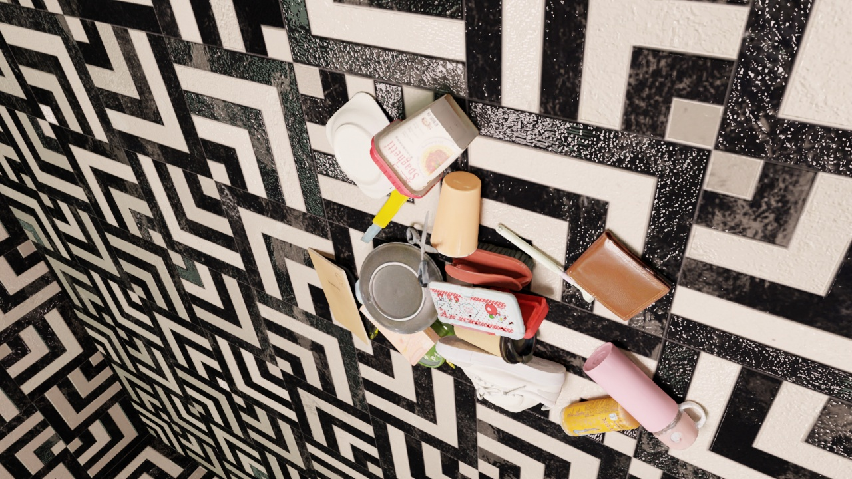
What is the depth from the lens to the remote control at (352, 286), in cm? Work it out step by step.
Edges: (337, 262), (360, 307)
Real size parallel to the image plane ≈ 10.9 cm
Apparent size = sqrt((360 - 337)^2 + (307 - 262)^2) = 51 px
Focal length ≈ 610 px
Depth = focal length * real size / apparent size = 610 * 10.9 / 51 = 130.4 cm
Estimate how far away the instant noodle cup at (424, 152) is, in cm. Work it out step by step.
Edges: (385, 176), (464, 112)
Real size parallel to the image plane ≈ 15.0 cm
Apparent size = sqrt((464 - 385)^2 + (176 - 112)^2) = 102 px
Depth = focal length * real size / apparent size = 610 * 15.0 / 102 = 89.7 cm
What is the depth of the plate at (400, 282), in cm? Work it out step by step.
Edges: (397, 242), (397, 333)
Real size parallel to the image plane ≈ 16.9 cm
Apparent size = 333 - 242 = 91 px
Depth = focal length * real size / apparent size = 610 * 16.9 / 91 = 113.3 cm
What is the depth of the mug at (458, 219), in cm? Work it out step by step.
Edges: (468, 171), (450, 257)
Real size parallel to the image plane ≈ 13.9 cm
Apparent size = sqrt((468 - 450)^2 + (257 - 171)^2) = 88 px
Depth = focal length * real size / apparent size = 610 * 13.9 / 88 = 96.4 cm
